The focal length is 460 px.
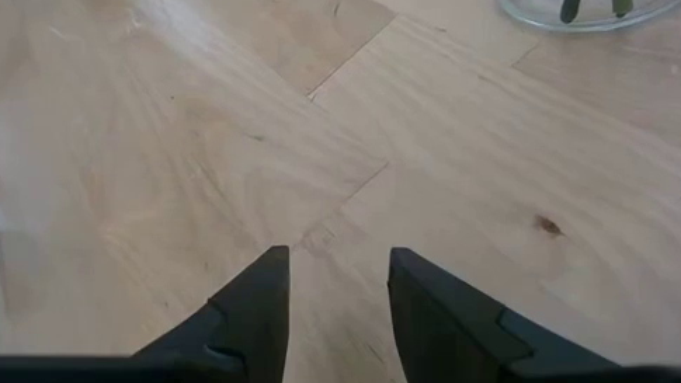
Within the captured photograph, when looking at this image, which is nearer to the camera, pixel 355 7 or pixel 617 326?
pixel 617 326

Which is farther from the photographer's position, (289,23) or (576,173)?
(289,23)

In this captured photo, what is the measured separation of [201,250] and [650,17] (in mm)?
151

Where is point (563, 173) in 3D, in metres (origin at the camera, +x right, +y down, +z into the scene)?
(0.056, -0.005, 0.121)

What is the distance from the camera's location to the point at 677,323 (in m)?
0.097

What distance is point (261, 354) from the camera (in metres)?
0.065

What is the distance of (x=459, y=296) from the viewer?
0.266 feet

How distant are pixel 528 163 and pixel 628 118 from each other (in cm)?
2.6

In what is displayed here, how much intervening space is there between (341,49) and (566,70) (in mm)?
77

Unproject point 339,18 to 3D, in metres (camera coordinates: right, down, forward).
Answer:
(-0.001, -0.070, 0.185)

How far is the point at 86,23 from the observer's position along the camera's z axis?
0.274m

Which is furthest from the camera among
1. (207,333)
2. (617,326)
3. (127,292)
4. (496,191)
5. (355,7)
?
(355,7)

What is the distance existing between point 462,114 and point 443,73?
19 mm

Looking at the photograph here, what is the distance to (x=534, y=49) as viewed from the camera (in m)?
0.143

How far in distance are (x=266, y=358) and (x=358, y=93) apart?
4.33 inches

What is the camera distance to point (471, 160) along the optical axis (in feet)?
0.431

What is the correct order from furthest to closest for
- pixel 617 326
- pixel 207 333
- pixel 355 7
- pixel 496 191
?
pixel 355 7
pixel 496 191
pixel 617 326
pixel 207 333

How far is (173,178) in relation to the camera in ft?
0.559

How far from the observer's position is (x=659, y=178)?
0.369ft

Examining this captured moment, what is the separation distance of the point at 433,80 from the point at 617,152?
5.7 cm

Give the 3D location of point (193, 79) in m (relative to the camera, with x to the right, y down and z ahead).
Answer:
(-0.067, -0.051, 0.200)

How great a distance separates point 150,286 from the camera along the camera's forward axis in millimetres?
147

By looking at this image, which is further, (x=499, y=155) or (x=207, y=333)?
(x=499, y=155)
